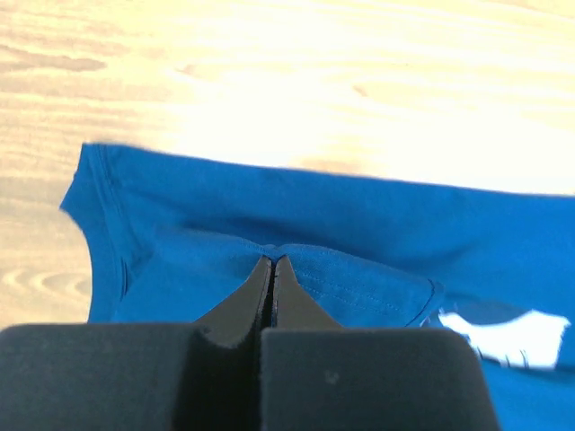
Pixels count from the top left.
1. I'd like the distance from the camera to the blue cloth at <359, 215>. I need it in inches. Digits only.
9.9
